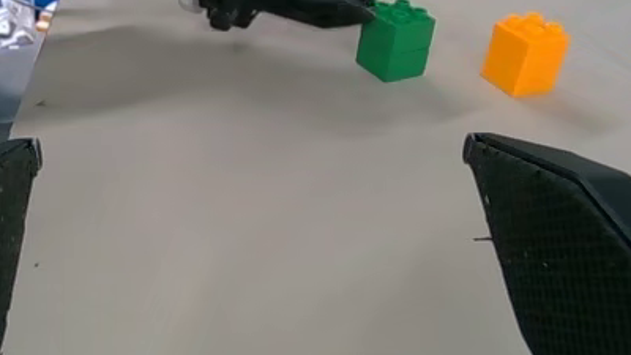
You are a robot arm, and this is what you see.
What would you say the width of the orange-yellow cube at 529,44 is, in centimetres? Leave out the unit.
4.3
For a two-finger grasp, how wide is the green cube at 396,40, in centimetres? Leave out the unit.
4.3
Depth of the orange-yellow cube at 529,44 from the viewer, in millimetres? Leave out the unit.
358
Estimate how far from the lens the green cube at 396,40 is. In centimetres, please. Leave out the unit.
36.7
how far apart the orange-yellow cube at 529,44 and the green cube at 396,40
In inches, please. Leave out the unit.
3.0
